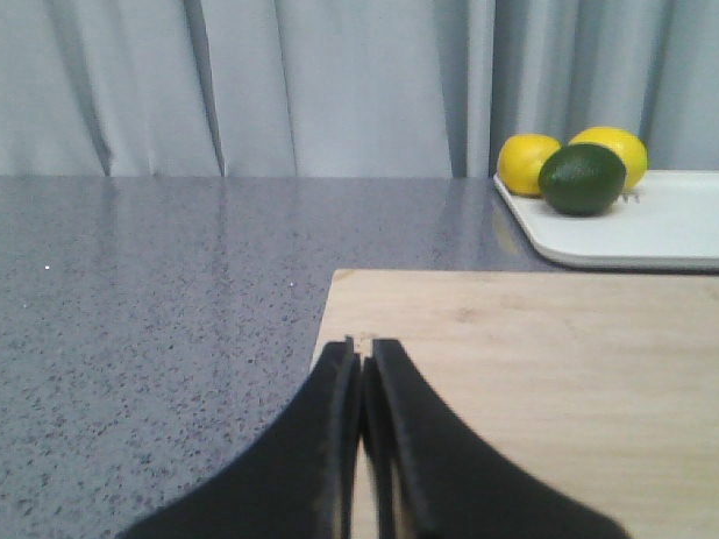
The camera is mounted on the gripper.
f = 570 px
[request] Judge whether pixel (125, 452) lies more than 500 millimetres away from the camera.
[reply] No.
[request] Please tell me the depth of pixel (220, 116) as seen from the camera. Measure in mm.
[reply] Somewhere near 656 millimetres.
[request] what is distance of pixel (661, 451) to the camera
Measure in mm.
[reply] 223 millimetres from the camera.
